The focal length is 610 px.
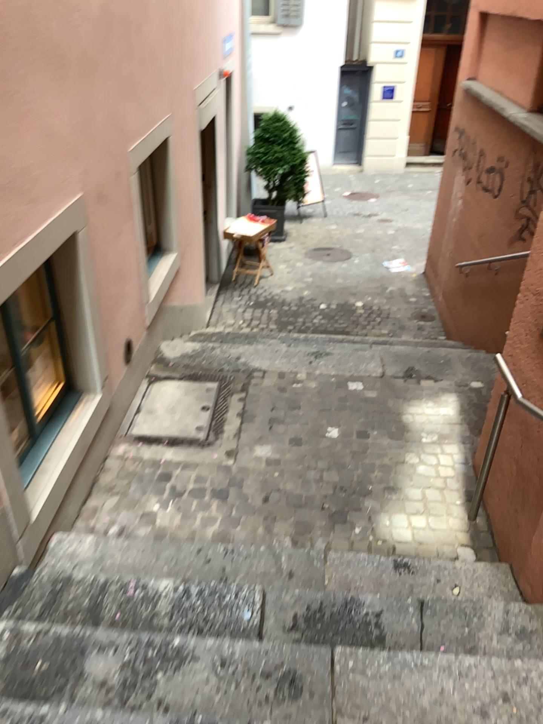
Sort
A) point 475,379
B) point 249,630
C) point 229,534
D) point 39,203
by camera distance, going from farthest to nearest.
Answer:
point 475,379 → point 229,534 → point 39,203 → point 249,630

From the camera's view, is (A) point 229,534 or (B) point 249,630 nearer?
(B) point 249,630

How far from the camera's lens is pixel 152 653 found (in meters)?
1.97

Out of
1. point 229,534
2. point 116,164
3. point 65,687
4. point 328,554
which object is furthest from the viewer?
point 116,164

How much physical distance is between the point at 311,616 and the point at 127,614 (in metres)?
0.68

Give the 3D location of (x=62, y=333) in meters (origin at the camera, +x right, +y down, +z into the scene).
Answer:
(-1.08, -0.11, 3.16)

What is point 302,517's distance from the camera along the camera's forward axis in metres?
3.13

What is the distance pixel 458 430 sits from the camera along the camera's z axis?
3.83m

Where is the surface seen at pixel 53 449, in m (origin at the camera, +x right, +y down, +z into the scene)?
(-0.99, 0.44, 2.78)

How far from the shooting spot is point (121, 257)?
3.63 meters

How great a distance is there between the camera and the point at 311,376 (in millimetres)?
4395

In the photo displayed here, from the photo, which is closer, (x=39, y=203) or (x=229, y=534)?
(x=39, y=203)

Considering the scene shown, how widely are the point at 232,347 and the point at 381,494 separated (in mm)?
1901

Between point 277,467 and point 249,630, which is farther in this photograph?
point 277,467

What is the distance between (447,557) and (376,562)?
379 millimetres

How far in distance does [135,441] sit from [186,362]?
39.9 inches

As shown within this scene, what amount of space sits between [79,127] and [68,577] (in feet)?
6.52

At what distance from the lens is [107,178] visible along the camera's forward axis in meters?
3.31

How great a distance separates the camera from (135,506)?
3.14 metres

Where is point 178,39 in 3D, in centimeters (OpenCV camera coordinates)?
(-75, -255, 494)

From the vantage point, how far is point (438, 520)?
3.11m

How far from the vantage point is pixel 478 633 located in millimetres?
2217

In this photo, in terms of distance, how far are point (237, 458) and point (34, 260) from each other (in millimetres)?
1695
